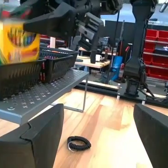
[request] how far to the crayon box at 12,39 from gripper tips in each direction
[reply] To land the fingertips on the crayon box at 12,39, translate the gripper 114 millimeters to the left, 43 millimeters up and 123 millimeters forward.
